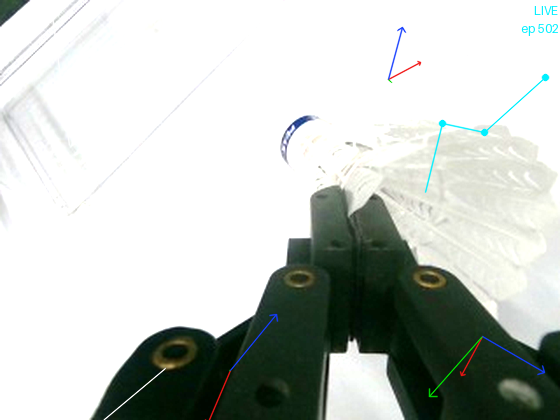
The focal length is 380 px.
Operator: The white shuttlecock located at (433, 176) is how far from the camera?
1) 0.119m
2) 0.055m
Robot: 1
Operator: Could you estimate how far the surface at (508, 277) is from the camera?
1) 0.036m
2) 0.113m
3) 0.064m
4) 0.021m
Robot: 2
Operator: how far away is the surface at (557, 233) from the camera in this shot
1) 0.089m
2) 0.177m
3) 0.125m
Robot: 3
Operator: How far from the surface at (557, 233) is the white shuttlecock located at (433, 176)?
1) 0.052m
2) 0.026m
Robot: 1
